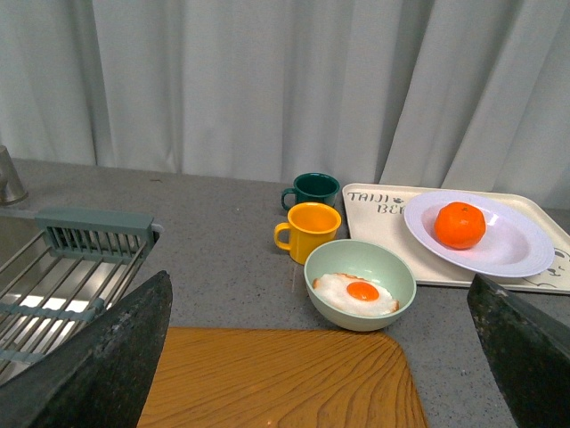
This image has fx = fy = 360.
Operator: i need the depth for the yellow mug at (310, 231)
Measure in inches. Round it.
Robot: Roughly 19 in.
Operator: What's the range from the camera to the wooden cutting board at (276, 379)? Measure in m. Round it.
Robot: Roughly 0.36 m.
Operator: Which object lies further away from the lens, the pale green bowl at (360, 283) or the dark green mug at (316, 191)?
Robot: The dark green mug.
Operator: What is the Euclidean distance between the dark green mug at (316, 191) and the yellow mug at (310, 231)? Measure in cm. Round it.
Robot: Roughly 15 cm.
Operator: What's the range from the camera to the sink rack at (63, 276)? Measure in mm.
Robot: Roughly 540 mm.
